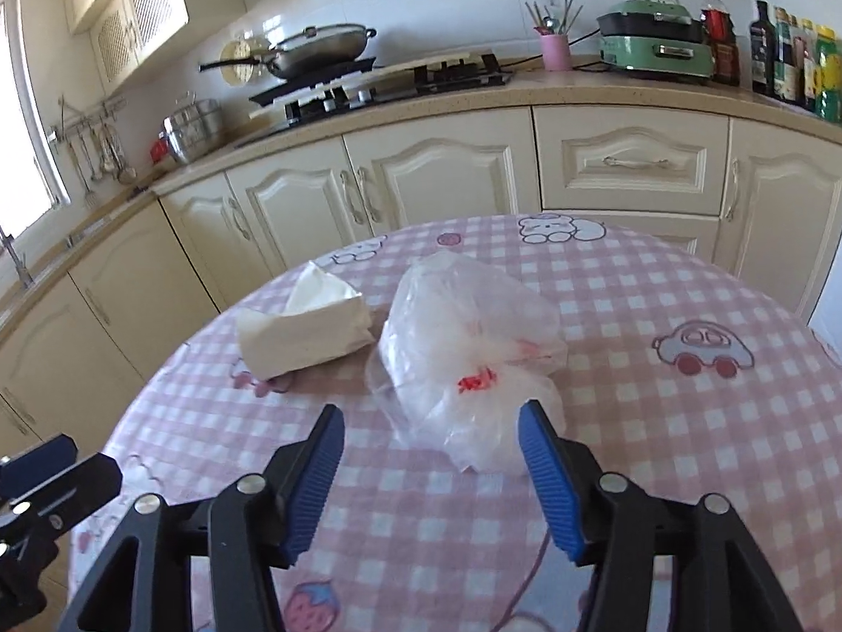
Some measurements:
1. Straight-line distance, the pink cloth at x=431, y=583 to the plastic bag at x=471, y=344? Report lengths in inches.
Around 4.3 in
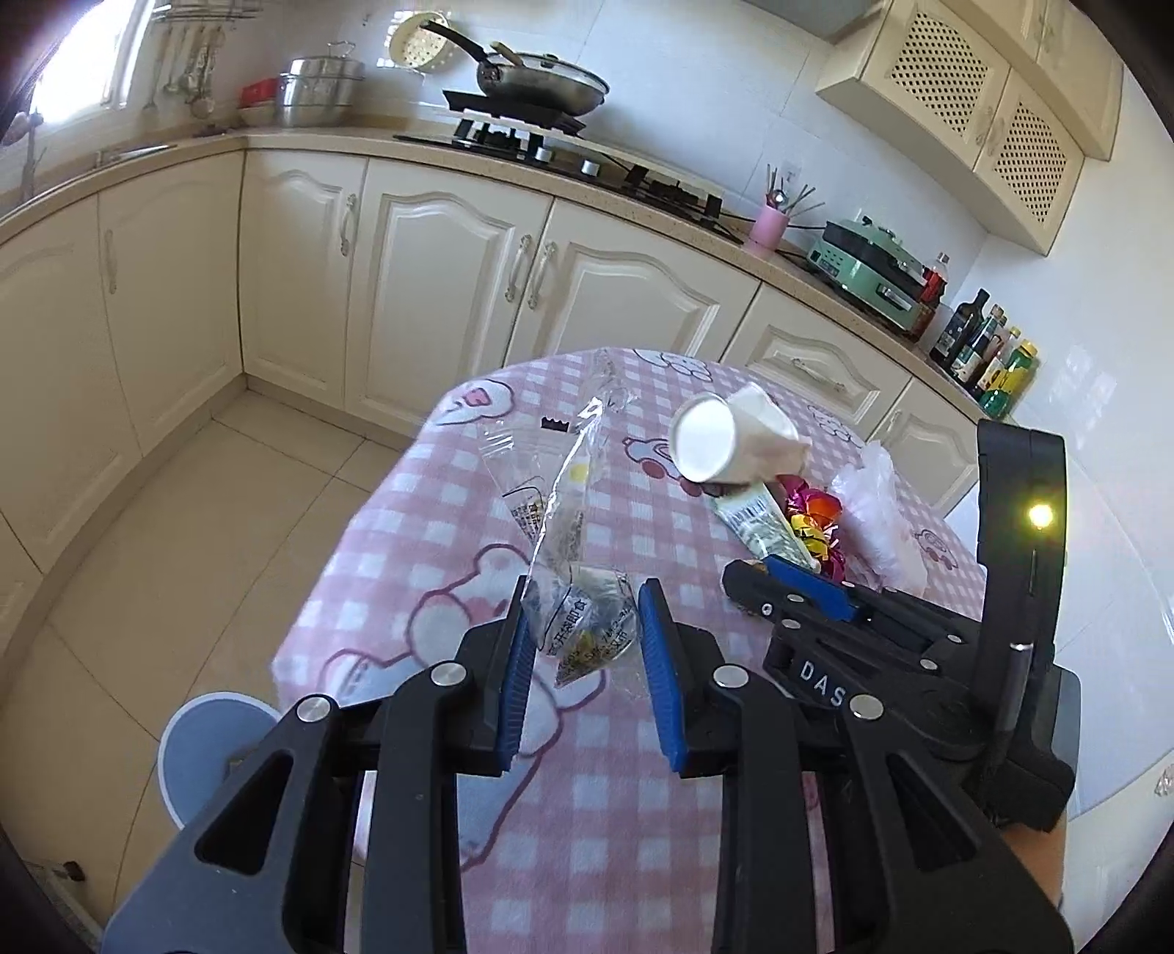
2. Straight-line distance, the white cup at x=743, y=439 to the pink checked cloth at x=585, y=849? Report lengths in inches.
Around 8.7 in
